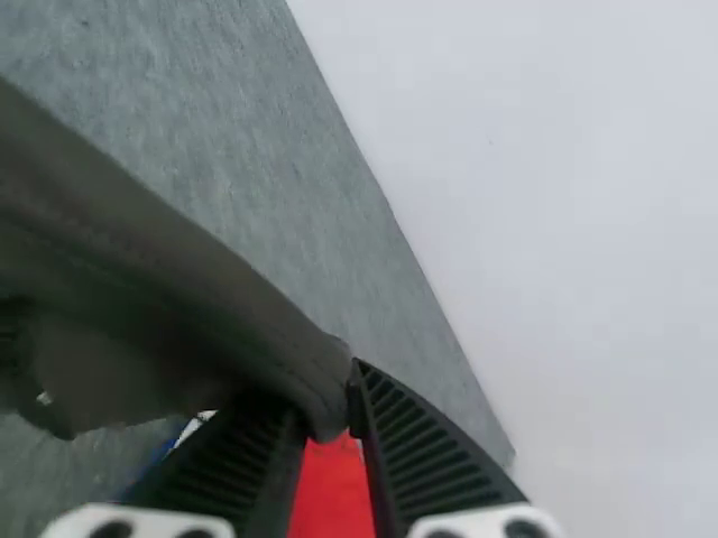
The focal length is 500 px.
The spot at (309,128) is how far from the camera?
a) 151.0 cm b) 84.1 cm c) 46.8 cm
c

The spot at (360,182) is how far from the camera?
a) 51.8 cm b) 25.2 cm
a

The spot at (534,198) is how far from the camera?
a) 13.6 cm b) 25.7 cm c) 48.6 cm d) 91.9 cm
c

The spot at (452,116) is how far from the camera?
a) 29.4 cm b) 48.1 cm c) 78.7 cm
b

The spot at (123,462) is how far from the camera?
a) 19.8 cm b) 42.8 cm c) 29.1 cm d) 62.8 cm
c

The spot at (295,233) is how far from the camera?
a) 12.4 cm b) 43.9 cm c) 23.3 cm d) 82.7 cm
b

